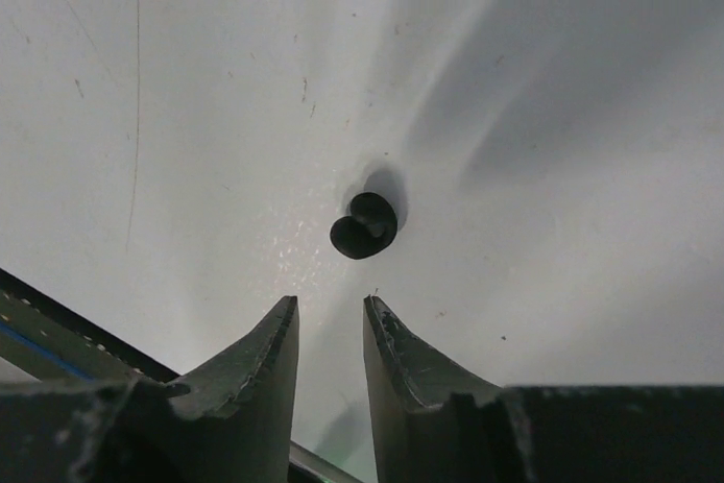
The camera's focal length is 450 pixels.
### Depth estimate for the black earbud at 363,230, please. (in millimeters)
170 millimetres.

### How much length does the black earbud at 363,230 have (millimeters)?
26 millimetres.

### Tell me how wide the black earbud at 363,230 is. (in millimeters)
18 millimetres.

